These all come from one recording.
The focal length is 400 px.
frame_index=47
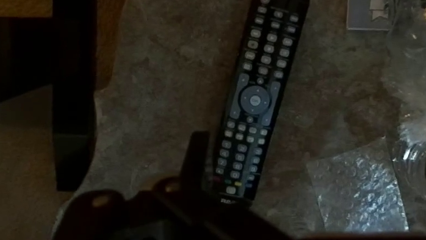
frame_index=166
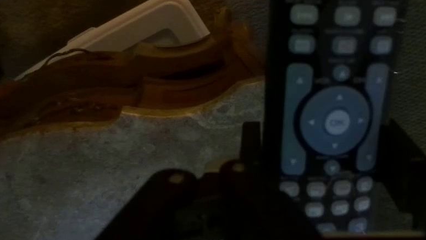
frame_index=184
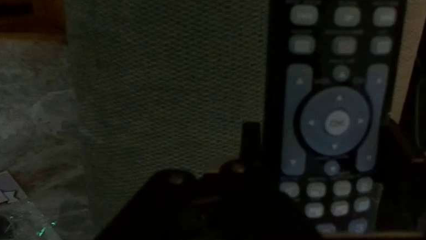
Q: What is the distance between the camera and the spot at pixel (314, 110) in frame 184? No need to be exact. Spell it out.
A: One hundred forty millimetres.
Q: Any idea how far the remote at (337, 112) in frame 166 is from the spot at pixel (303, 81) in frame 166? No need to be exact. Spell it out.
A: Seventeen millimetres.
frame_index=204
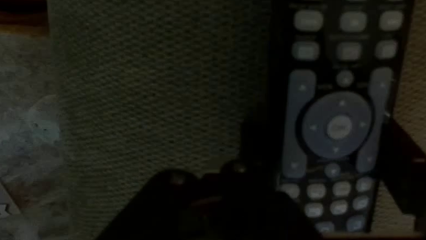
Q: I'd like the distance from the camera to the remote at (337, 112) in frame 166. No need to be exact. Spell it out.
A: One hundred forty-two millimetres.
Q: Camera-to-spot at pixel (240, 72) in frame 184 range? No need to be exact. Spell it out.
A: Two hundred twenty-seven millimetres.
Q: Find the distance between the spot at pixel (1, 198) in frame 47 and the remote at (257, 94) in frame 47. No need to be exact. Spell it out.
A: Nine hundred eight millimetres.
